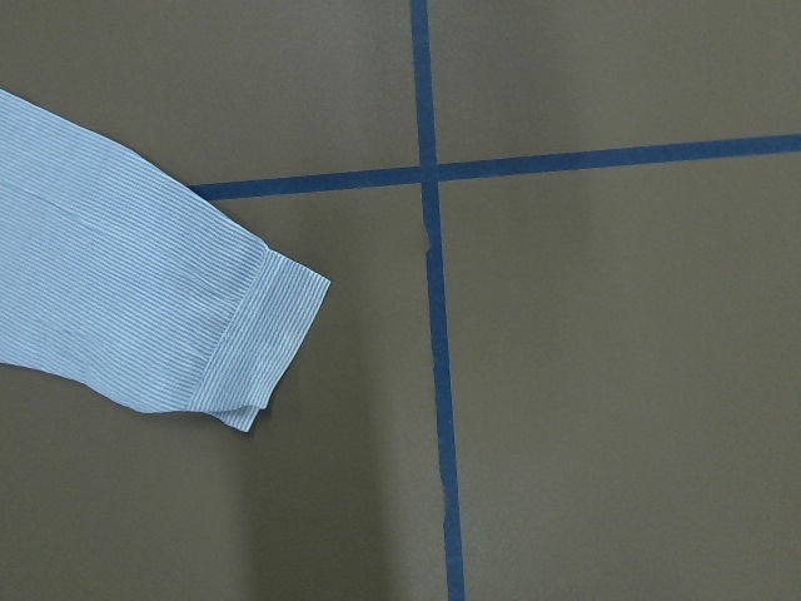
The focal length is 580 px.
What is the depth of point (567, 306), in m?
0.335
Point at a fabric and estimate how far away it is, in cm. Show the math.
Location: (138, 294)
Endpoints: (76, 379), (169, 178)
Apparent size = sqrt((169 - 76)^2 + (379 - 178)^2) = 221 px
Physical size: about 13.5 cm
Depth = focal length * physical size / apparent size = 580 * 13.5 / 221 = 35.4 cm
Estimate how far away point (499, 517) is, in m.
0.338
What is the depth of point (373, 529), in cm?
34.2
